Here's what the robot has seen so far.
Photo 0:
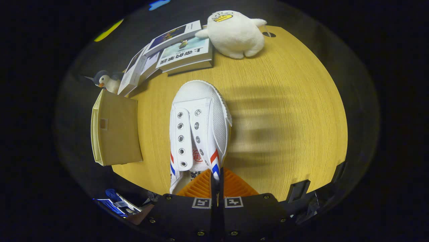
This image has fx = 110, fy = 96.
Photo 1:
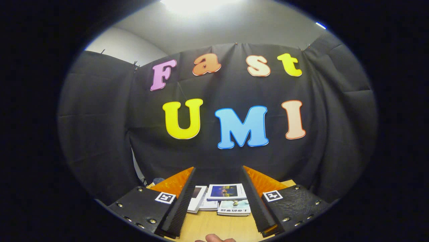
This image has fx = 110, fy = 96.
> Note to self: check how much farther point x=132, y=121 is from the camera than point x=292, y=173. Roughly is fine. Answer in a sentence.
I'd say 26 cm.
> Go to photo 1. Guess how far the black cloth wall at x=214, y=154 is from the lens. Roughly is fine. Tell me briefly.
About 75 cm from the camera.
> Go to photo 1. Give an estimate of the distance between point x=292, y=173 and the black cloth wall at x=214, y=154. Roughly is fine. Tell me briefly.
About 67 cm apart.
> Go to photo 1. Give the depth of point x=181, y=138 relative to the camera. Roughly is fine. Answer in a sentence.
The camera is 80 cm from point x=181, y=138.
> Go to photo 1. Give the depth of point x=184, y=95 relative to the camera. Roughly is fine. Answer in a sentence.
The depth is 81 cm.
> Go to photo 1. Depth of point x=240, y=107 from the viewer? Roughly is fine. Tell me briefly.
Estimated at 72 cm.
